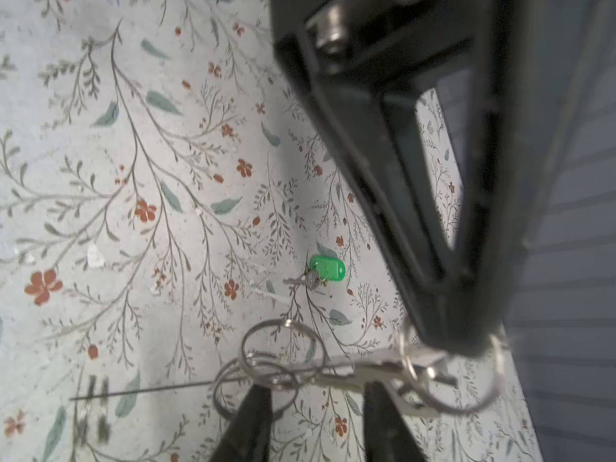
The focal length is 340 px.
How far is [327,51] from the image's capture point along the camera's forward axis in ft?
0.248

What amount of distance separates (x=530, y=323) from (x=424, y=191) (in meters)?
0.634

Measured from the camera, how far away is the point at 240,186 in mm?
314

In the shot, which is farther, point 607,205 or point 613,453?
point 613,453

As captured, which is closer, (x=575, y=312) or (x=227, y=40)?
(x=227, y=40)

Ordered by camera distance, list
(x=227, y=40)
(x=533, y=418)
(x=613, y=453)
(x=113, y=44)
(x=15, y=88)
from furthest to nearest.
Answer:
1. (x=533, y=418)
2. (x=613, y=453)
3. (x=227, y=40)
4. (x=113, y=44)
5. (x=15, y=88)

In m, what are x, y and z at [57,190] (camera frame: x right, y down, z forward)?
(-0.164, -0.026, 0.228)

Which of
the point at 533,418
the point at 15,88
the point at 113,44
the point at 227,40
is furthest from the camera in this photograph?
the point at 533,418

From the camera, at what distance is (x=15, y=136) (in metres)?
0.219

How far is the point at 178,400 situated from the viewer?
0.822 ft

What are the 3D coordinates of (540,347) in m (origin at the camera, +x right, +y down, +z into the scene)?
(0.398, 0.183, 0.580)

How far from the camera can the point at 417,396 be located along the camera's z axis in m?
0.104

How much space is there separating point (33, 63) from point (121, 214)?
0.111 m

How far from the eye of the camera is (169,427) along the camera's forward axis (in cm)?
24.3

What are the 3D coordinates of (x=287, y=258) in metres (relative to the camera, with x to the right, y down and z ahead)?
(-0.019, 0.023, 0.331)

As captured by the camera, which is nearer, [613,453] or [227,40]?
[227,40]

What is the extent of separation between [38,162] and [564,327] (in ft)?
2.296

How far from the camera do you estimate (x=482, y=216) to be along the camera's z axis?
61 mm

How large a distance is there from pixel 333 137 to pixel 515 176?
0.136 ft

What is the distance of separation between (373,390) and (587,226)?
0.582m

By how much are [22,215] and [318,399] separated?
0.263 metres

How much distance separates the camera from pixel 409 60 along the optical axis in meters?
0.074

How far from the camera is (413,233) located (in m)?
0.077
